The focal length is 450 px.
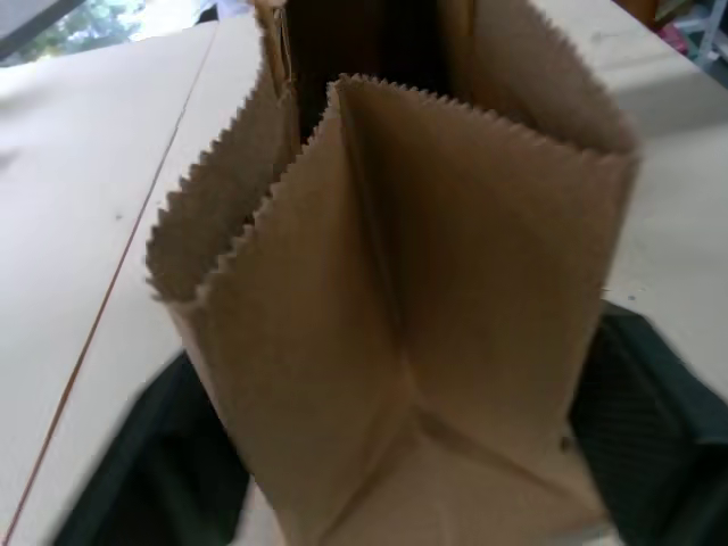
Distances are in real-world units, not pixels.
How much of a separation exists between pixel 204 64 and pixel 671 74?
402 mm

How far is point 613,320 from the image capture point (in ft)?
0.22

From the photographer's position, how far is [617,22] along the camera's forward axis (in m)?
0.36

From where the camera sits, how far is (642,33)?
1.134 feet

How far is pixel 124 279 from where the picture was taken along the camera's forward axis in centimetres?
25.7

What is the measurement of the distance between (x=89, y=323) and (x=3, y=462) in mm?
73

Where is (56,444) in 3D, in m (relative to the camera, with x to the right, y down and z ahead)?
(-0.135, 0.076, 0.195)

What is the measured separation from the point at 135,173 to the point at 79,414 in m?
0.19

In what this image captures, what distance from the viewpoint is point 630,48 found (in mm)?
335

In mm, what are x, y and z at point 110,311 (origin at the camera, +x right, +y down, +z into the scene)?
(-138, 21, 242)

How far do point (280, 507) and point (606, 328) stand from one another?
58 millimetres

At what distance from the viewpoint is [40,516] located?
0.18m

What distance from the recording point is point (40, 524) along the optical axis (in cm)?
17.4

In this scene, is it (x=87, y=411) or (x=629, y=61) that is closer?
(x=87, y=411)

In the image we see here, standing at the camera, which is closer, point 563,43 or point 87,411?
point 563,43

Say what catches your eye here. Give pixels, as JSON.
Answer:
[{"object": "paper bag", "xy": [422, 307]}]

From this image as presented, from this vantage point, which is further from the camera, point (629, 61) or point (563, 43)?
point (629, 61)

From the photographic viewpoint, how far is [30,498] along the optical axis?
0.18 metres
